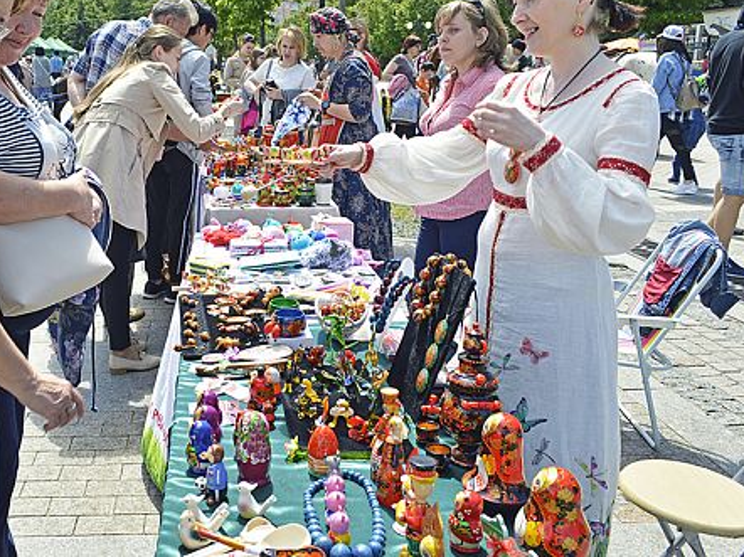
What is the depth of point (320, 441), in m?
1.725
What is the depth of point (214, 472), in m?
1.651
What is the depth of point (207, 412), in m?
1.943
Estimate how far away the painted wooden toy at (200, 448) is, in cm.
178.9
